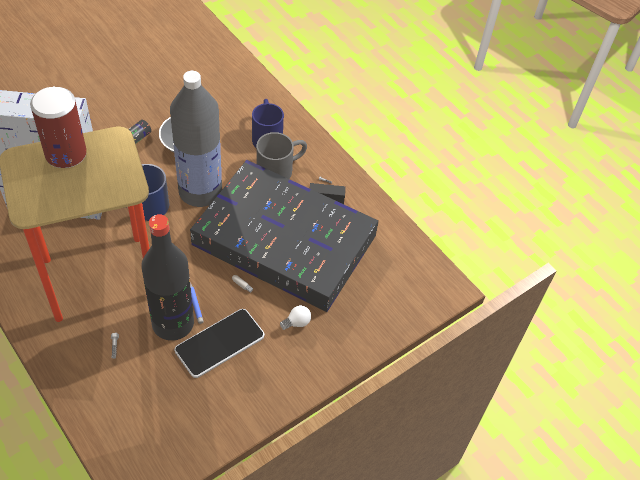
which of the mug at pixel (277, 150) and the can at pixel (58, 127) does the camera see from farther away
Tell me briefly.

The mug is further away.

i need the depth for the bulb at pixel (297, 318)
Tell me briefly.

Around 1.56 metres.

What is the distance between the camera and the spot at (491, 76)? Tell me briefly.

About 2.96 metres.

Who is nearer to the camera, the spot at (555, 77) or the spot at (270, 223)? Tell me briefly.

Looks like the spot at (270, 223).

